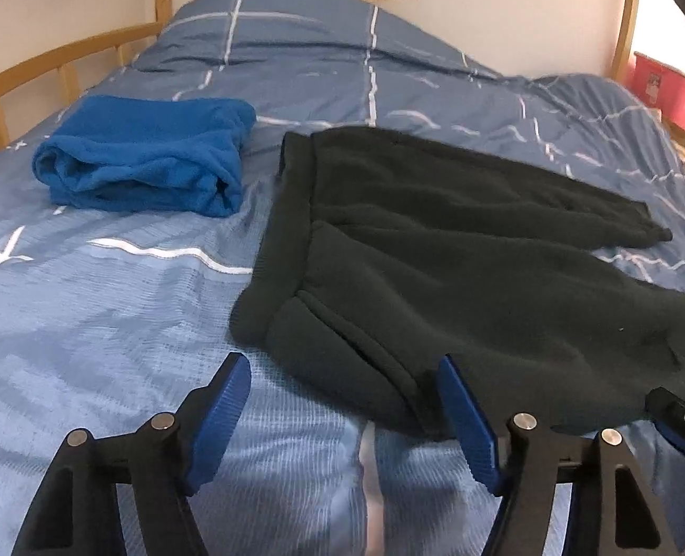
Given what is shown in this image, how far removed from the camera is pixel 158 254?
0.197 metres

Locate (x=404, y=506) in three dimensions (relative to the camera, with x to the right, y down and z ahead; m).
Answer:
(0.025, 0.094, 0.107)

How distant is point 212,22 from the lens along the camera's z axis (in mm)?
536

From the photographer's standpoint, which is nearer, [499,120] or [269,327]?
[269,327]

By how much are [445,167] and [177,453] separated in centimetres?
31.4

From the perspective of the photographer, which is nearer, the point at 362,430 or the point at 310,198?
the point at 362,430

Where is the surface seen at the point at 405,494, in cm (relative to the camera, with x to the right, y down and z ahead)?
(2.6, 9.2, 11.4)

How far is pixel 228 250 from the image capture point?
0.213 m

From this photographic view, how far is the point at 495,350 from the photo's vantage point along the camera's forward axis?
146 millimetres

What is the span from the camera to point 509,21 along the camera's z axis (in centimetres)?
79.5

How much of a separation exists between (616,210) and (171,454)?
507 mm

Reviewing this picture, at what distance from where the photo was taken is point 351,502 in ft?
0.360

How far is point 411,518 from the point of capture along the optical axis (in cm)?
10.1

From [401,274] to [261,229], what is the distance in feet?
0.391

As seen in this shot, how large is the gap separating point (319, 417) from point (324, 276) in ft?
0.227

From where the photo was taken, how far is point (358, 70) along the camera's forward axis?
0.595m

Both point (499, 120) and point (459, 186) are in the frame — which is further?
point (499, 120)
